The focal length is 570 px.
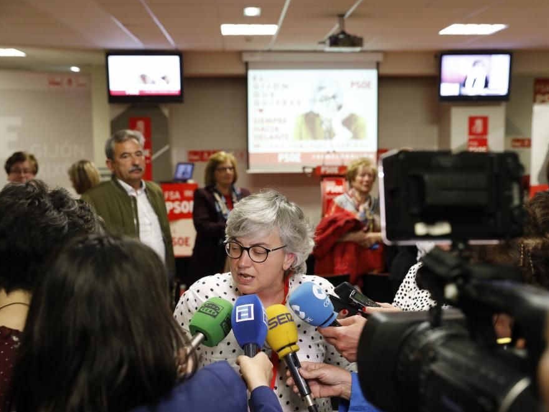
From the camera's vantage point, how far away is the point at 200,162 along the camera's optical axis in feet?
26.5

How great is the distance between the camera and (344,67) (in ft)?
24.3

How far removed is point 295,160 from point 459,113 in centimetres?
226

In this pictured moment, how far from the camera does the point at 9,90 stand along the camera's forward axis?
25.1ft

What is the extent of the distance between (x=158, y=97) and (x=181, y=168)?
0.93 m

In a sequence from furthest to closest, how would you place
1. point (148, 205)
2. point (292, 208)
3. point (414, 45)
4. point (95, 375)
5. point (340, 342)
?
point (414, 45) → point (148, 205) → point (292, 208) → point (340, 342) → point (95, 375)

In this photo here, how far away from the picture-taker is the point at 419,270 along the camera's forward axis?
838 millimetres

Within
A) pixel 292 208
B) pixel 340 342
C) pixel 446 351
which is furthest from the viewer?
pixel 292 208

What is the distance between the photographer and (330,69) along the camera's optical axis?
7410mm

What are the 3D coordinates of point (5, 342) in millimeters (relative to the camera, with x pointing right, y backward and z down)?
(-647, -1377, 329)

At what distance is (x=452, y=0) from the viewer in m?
4.88

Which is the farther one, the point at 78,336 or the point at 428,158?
the point at 78,336

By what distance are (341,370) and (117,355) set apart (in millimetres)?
861

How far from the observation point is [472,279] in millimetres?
721

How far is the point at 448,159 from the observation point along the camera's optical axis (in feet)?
2.69

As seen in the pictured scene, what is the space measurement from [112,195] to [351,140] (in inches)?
172

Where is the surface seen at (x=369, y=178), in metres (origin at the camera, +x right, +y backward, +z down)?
(0.78, -4.64, -0.23)

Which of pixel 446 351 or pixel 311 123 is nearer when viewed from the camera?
pixel 446 351

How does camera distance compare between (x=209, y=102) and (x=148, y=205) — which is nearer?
(x=148, y=205)

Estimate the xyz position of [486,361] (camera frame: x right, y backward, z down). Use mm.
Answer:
(250, -661, 184)

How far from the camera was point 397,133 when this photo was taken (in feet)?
26.7

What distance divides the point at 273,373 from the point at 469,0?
4276 mm

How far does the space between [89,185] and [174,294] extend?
1.45 metres
